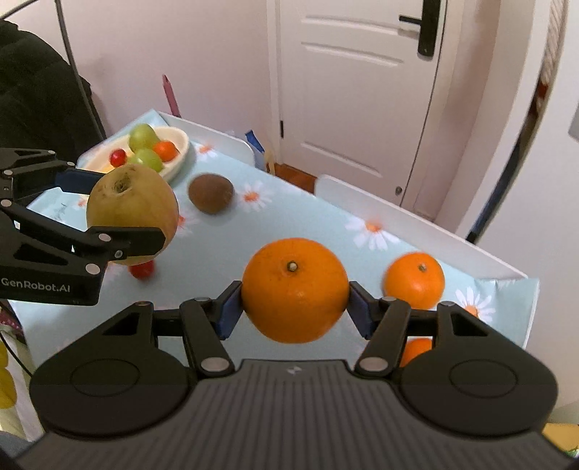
breadth of the orange fruit @ (294, 283) (cm) ... 4.9
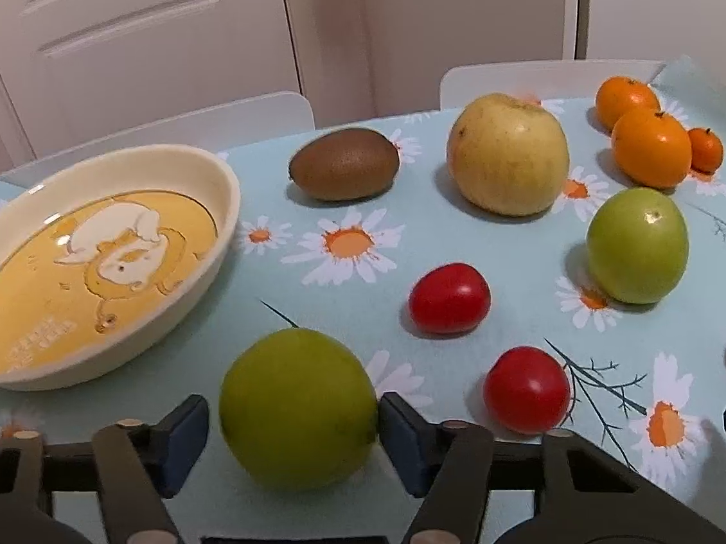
breadth of the green fruit @ (298, 397) (cm) ... 4.6
